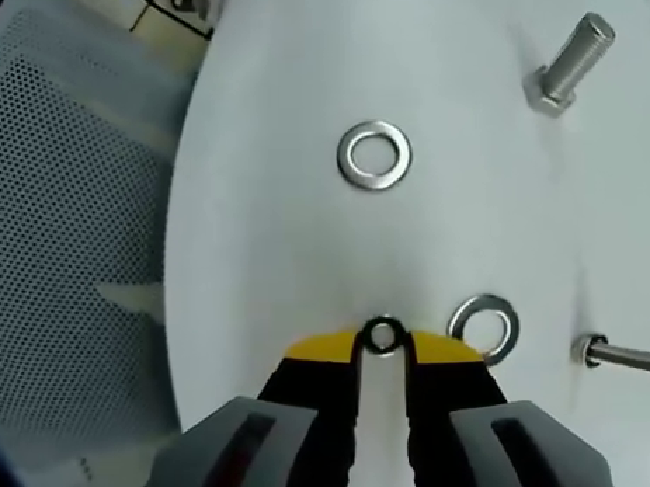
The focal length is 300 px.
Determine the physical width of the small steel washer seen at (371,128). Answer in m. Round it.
0.04

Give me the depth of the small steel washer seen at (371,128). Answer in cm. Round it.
15

